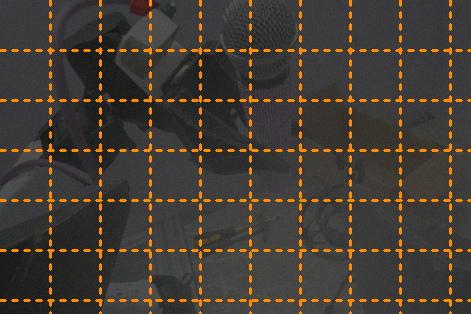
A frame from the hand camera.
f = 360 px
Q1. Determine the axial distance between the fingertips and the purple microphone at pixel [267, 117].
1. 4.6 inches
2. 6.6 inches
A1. 1

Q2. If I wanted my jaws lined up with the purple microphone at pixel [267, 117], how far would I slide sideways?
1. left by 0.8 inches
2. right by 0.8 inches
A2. 2

